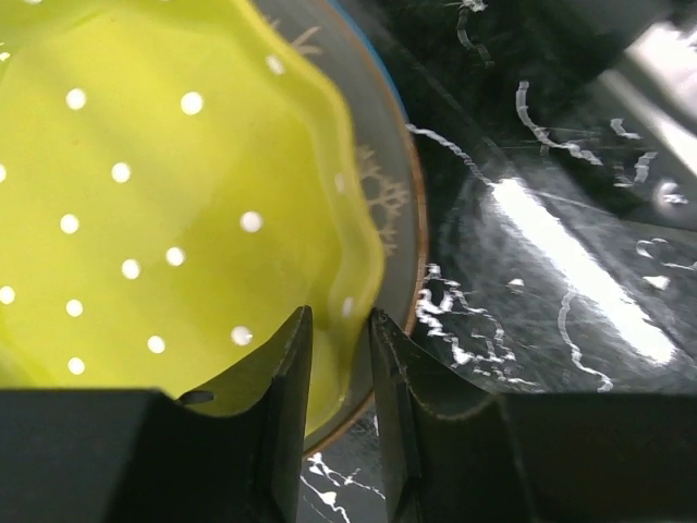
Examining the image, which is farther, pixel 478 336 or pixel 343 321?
pixel 478 336

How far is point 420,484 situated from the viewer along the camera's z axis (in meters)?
0.06

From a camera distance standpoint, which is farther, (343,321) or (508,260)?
(508,260)

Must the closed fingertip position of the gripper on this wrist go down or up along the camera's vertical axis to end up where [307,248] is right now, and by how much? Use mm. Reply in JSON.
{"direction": "up", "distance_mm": 25}

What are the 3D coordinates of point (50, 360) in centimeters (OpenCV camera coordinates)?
(-12.7, 4.0, 17.9)

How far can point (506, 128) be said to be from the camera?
0.16 metres

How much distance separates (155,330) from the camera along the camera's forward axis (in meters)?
0.17

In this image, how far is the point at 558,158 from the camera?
0.15 meters

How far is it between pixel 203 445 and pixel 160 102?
0.457 feet

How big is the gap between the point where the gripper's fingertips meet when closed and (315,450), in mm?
53

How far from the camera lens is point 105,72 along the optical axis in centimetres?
15.1

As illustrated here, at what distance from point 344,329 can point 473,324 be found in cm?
6.1

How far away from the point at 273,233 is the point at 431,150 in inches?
2.71

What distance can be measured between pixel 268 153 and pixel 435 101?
0.219 feet

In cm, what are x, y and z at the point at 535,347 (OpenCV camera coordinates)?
(7.4, 3.3, 16.9)

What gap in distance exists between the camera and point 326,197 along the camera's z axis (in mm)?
143

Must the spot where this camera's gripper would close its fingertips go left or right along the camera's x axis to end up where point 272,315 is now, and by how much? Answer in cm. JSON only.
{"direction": "left", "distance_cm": 2.6}

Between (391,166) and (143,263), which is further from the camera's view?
(143,263)

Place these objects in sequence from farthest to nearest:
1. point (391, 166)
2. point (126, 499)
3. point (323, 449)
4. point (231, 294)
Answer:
point (323, 449), point (231, 294), point (391, 166), point (126, 499)

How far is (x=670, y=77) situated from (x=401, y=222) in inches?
3.15

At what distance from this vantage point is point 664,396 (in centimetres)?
3.4

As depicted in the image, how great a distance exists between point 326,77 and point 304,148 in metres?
0.02

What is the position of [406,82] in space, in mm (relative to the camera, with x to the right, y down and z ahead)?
(22, -70, 162)

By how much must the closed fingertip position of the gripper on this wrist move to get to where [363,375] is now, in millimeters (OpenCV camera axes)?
(7, 20, 1)

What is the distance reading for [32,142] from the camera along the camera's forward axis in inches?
6.40

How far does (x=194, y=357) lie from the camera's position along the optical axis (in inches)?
6.51

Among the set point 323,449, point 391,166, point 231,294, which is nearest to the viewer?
point 391,166
